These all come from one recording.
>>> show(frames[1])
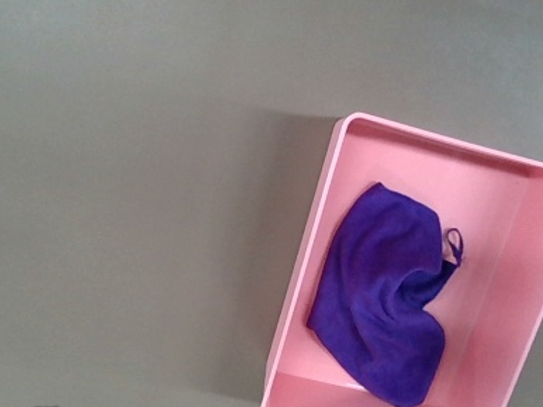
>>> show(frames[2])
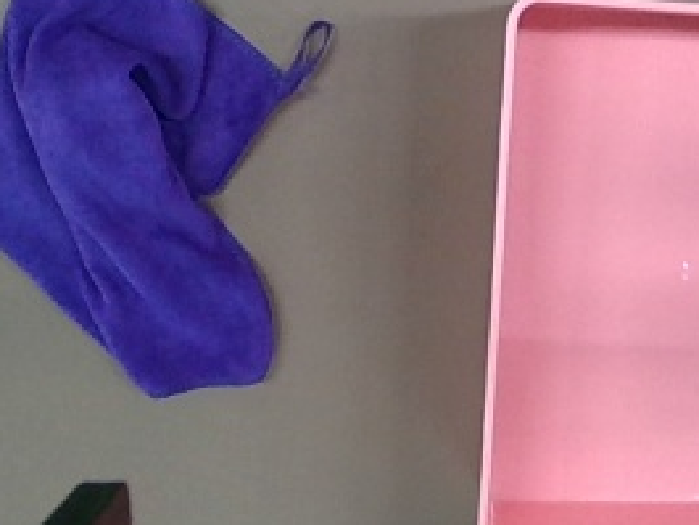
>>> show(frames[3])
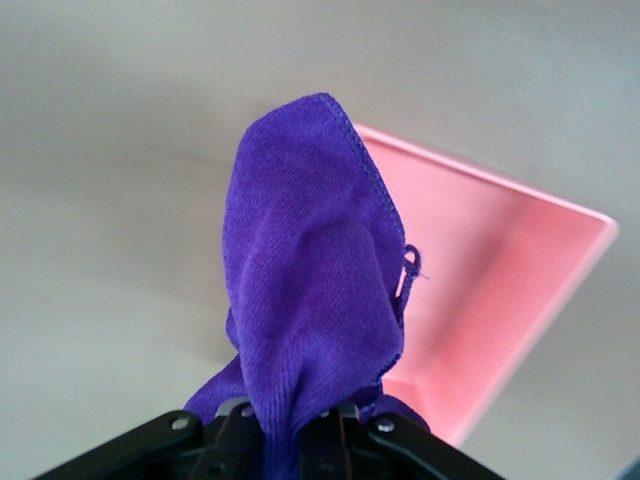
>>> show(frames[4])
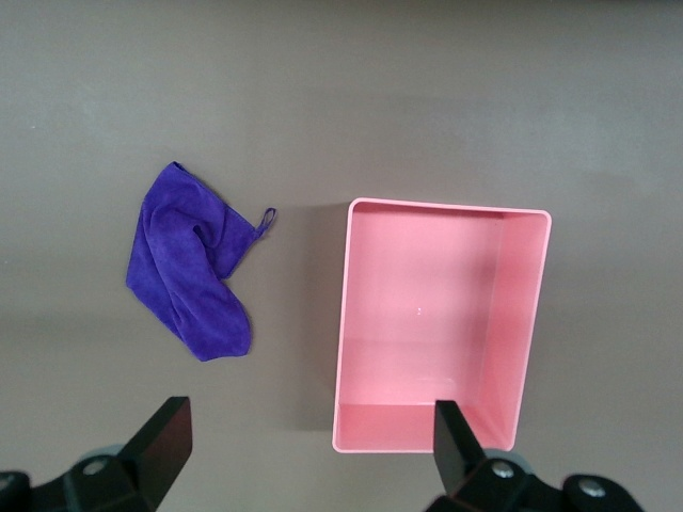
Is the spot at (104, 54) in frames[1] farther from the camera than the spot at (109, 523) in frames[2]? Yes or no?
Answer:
yes
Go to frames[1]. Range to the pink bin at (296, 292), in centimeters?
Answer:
around 51.6 cm
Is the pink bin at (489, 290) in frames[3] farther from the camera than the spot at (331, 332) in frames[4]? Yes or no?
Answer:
no
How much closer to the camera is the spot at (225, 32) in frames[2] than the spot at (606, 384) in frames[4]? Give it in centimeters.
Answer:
8.7 cm
